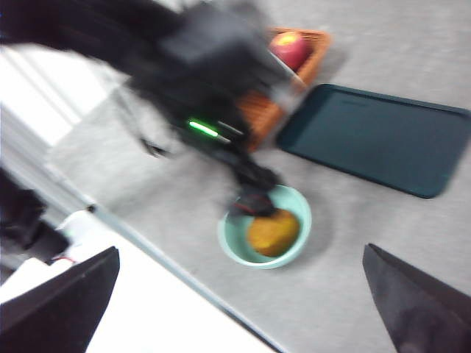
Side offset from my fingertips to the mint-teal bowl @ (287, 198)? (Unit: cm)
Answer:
6.4 cm to the right
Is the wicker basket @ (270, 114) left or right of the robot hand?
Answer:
right
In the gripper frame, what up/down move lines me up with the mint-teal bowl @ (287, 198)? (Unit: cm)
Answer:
12.5 cm down
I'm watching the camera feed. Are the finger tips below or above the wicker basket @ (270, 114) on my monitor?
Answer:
below
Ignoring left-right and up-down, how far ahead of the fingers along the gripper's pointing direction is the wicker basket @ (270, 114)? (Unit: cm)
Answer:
43.2 cm
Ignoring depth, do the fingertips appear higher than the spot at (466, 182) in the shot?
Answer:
no
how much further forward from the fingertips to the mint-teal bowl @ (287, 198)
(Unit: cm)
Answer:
31.6 cm
